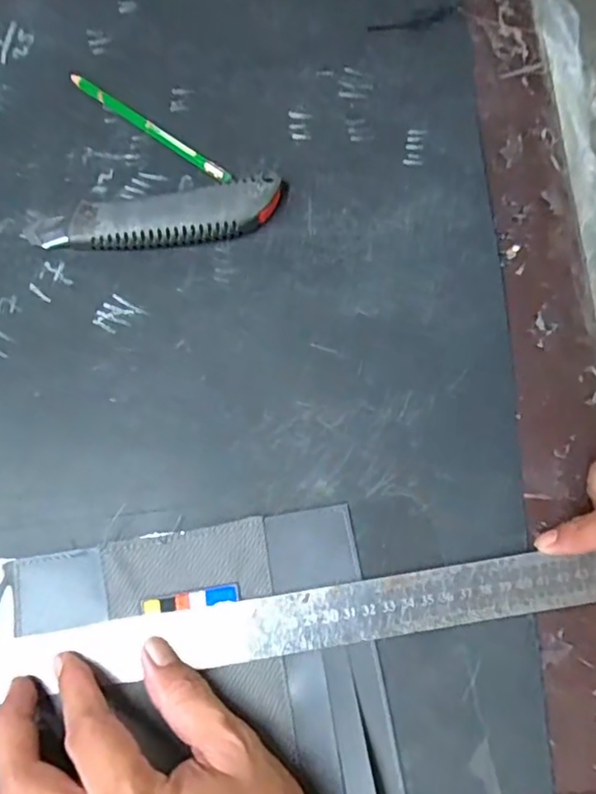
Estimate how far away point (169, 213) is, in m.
0.347
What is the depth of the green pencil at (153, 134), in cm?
38.1
